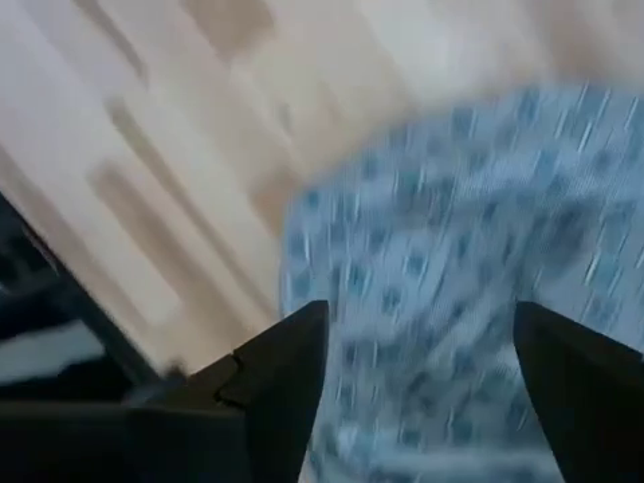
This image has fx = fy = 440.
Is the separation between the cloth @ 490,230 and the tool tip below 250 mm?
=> yes
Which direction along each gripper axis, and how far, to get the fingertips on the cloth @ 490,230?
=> right: 57 mm / down: 32 mm / forward: 161 mm
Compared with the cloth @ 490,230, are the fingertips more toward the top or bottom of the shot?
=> bottom
